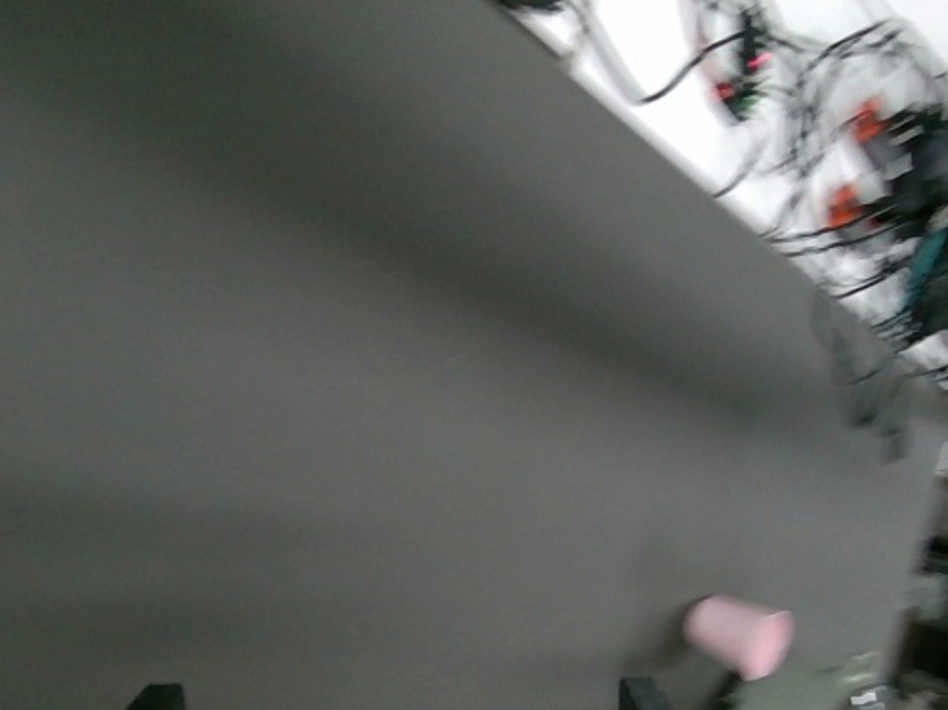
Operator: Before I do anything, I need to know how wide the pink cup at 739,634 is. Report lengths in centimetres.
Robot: 8 cm
